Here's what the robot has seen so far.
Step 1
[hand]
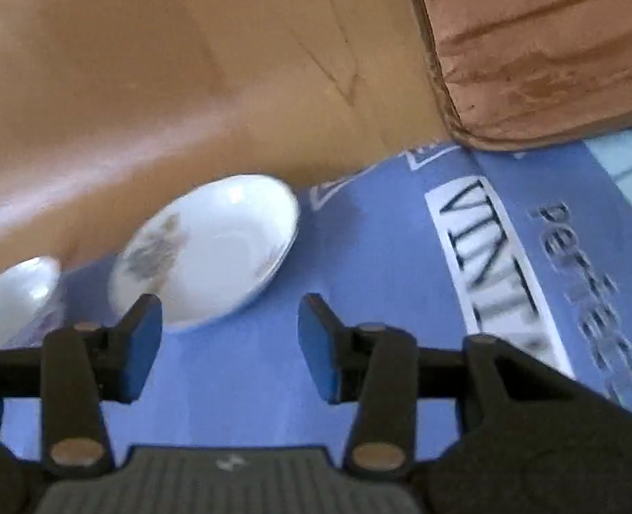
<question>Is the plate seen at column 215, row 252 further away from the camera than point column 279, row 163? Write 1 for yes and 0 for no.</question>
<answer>0</answer>
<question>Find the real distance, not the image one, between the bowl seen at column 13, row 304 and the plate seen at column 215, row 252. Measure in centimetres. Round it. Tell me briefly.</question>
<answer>Around 14 centimetres.</answer>
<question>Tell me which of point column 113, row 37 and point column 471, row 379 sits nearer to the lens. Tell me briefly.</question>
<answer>Point column 471, row 379, by the look of it.</answer>
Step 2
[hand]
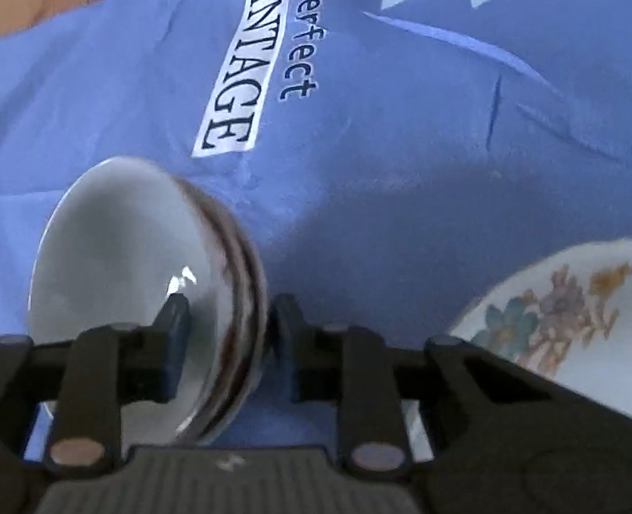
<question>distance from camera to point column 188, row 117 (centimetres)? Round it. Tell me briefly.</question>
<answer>I'd estimate 26 centimetres.</answer>
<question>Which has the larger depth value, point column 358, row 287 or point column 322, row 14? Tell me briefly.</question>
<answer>Point column 322, row 14 lies farther out.</answer>
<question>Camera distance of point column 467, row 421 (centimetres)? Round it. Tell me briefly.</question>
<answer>7 centimetres.</answer>
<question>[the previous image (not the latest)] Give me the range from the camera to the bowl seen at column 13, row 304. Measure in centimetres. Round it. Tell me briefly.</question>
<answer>Somewhere near 30 centimetres.</answer>
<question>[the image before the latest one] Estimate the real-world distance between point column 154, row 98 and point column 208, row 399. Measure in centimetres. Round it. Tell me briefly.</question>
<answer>Roughly 21 centimetres.</answer>
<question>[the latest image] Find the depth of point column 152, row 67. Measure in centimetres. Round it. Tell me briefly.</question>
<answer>Estimated at 30 centimetres.</answer>
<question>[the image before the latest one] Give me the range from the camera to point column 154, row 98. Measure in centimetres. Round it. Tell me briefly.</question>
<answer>It's about 33 centimetres away.</answer>
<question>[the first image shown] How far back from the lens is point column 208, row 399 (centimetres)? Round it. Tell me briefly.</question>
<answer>I'd say 22 centimetres.</answer>
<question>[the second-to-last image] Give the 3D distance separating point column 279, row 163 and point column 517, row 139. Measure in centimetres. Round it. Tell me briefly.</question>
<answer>They're about 16 centimetres apart.</answer>
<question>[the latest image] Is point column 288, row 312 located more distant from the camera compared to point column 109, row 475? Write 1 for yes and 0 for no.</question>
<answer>1</answer>
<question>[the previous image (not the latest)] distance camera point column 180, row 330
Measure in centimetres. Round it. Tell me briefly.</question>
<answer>The depth is 25 centimetres.</answer>
